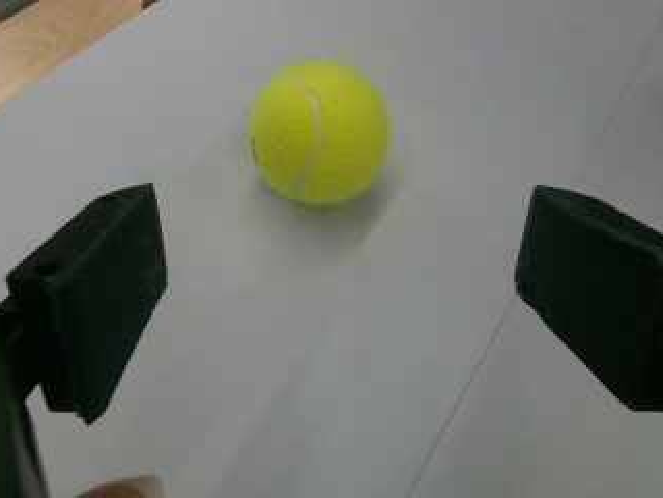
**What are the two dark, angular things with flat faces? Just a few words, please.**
The gripper's jaws

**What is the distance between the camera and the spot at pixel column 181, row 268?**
around 21.2 centimeters

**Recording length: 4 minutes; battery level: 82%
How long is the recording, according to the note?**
4 minutes

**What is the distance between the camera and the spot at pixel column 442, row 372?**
around 19.7 centimeters

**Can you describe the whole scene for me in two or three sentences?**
A bright yellow-green tennis ball rests on a pale, whitish surface between two dark gripper jaws that reach in from the left and right. A bit of light wood shows in the top left corner, and a fingertip peeks in at the bottom left.

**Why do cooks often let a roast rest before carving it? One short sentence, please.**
Resting helps the meat hold on to its juices when it is cut.

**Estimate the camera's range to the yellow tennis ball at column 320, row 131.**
around 18.8 centimeters

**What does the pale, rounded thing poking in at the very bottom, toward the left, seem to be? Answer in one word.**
Fingertip

